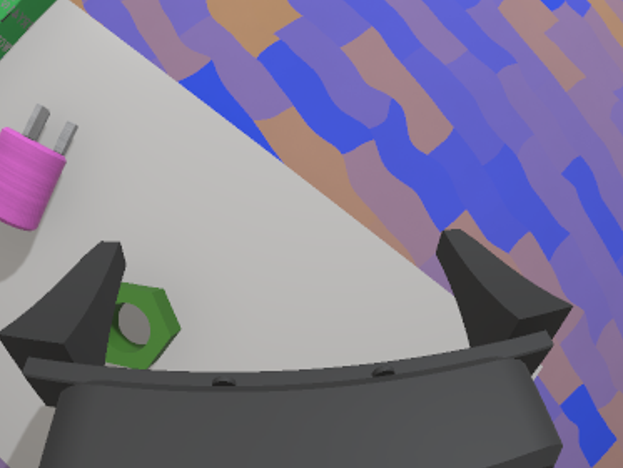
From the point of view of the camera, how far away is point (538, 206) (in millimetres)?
217

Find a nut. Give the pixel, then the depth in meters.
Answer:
(159, 326), 0.180 meters

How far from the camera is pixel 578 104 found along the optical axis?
222 millimetres

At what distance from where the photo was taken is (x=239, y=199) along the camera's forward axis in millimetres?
205

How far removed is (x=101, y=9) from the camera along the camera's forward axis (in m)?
0.205

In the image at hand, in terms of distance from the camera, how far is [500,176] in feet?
0.709

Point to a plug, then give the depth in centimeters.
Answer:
[22,172], 16.6 centimeters

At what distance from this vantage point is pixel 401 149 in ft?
0.698

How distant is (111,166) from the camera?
7.91 inches
